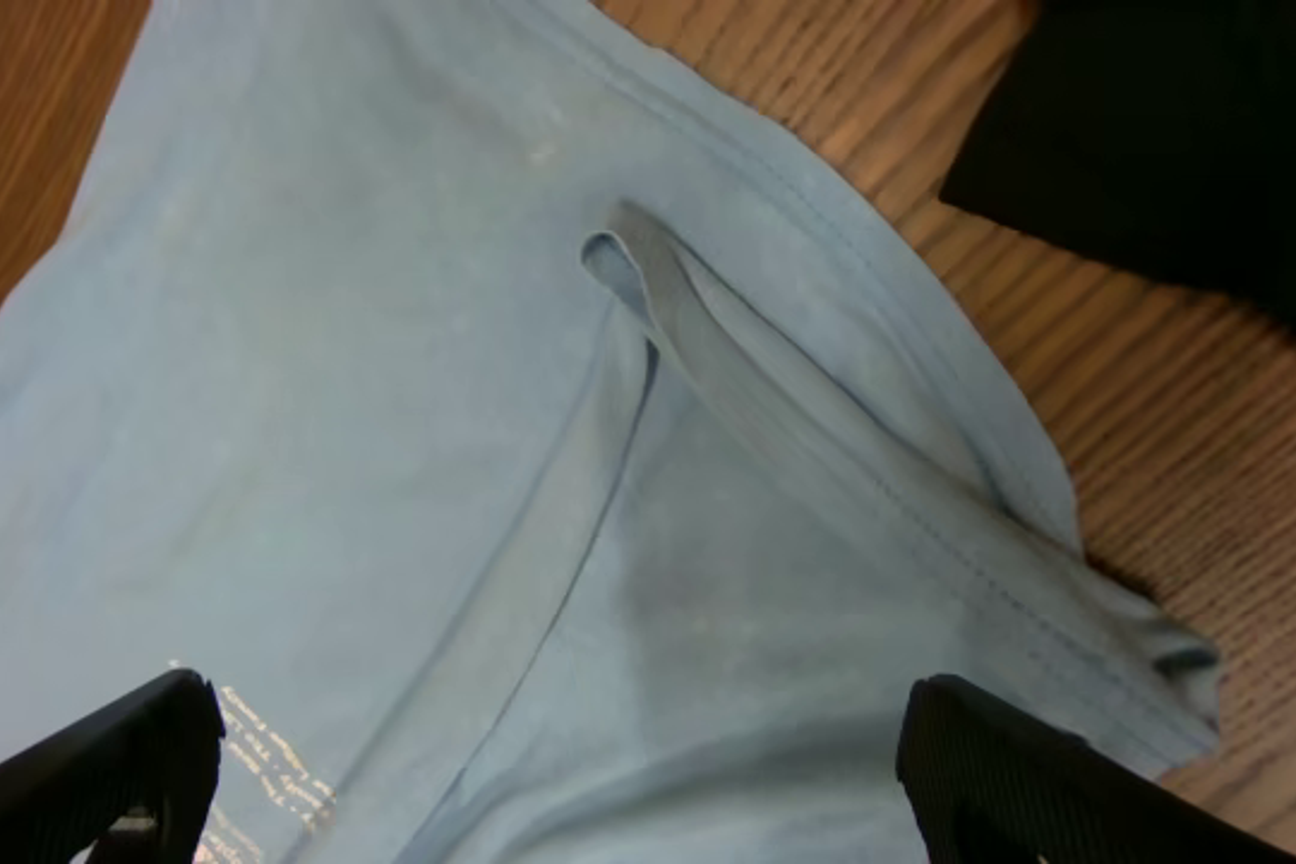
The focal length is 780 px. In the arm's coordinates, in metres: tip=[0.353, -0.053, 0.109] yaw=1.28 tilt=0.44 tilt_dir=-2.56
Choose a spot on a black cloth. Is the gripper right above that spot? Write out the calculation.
Black cloth: at (1150, 142)
Where the gripper would land: (713, 498)
Offset right in the image ≈ 0.087 m
Offset up in the image ≈ 0.082 m
Image right, in the arm's axes = (cos(yaw), sin(yaw)) = (cos(1.28), sin(1.28)) = (0.287, 0.958)
Image up, in the arm's axes = (-sin(yaw), cos(yaw)) = (-0.958, 0.287)
Move = offset right × image right + offset up × image up = 0.087 × (0.287, 0.958) + 0.082 × (-0.958, 0.287) = (-0.054, 0.107) m
New position = tip + move = (0.353, -0.053) + (-0.054, 0.107) = (0.299, 0.054) m
Distance to move = √((-0.054)² + 0.107²) = 0.120 m
Lined up (within 0.02 m)? 0.120 ≥ 0.02, so no
